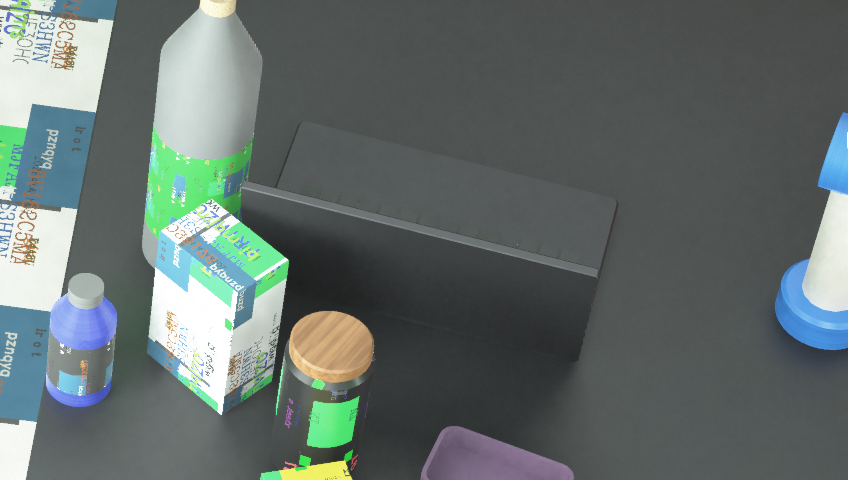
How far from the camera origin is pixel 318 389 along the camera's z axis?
2.737 metres

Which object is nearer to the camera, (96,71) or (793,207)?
(793,207)

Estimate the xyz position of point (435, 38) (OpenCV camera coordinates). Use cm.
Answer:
(1.1, -19.7, 325.0)

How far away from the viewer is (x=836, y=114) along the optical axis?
3248 millimetres

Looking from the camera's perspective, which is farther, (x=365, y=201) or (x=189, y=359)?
(x=365, y=201)

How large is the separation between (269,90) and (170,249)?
15.68 inches

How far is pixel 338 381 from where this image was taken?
273.4 cm

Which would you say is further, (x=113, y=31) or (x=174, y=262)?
(x=113, y=31)

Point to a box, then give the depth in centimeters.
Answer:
[216,306], 279.7 centimeters

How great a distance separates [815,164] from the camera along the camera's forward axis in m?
3.195

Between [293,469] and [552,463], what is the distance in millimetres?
236

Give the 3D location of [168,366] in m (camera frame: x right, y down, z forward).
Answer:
(-0.223, 0.111, 2.898)

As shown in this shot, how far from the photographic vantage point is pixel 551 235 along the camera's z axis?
10.052 feet

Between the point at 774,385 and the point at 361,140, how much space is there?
456mm

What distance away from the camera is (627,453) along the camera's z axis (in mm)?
2905

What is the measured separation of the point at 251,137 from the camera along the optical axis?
2893mm

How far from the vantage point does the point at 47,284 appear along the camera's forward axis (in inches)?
151.66

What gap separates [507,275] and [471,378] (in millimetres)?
147
